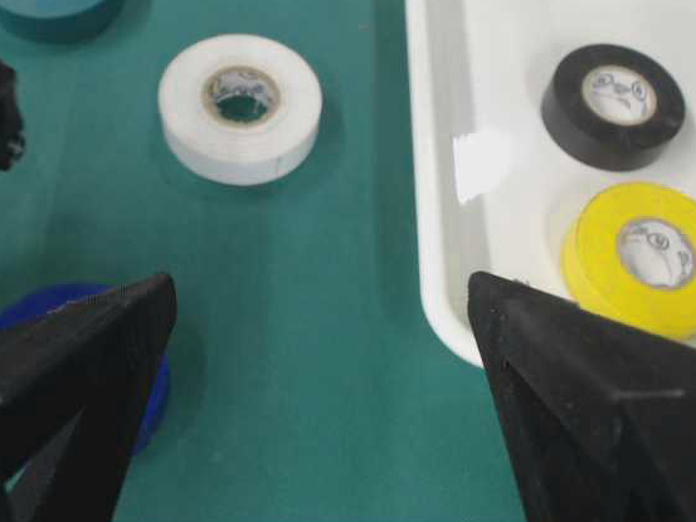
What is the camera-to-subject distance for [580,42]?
444mm

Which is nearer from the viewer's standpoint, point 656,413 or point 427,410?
point 656,413

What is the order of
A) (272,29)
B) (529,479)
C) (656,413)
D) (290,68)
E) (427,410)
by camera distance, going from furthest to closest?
(272,29) > (290,68) > (427,410) > (529,479) > (656,413)

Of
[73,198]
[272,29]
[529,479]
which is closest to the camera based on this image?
[529,479]

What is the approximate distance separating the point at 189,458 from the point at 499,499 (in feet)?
0.40

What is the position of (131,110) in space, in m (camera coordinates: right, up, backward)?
(-0.104, 0.072, -0.389)

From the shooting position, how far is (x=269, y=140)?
1.217 ft

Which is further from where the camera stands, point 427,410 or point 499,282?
point 427,410

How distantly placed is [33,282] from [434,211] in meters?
0.17

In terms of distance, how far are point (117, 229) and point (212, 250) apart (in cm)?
4.3

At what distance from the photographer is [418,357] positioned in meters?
0.35

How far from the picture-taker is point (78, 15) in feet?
1.29

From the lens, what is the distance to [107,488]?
0.12 metres

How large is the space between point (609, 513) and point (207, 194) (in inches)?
11.62

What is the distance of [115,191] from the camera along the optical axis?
367mm

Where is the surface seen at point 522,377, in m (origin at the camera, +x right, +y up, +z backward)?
(0.027, -0.018, -0.127)

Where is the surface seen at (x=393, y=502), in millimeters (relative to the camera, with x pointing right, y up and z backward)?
(17, -93, -315)

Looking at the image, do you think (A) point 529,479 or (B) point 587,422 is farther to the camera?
(A) point 529,479

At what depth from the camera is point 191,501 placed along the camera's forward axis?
1.004 feet

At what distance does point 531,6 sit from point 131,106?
224 millimetres

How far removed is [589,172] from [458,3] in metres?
0.12

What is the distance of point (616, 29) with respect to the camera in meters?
0.45

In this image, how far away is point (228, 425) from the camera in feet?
1.06
